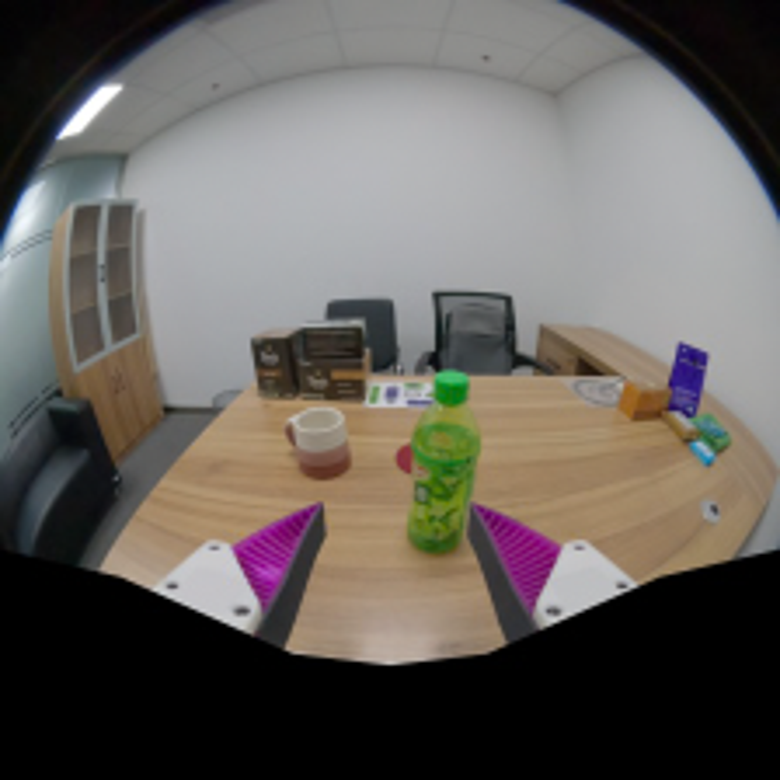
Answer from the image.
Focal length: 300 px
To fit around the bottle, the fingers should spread 0.052 m.
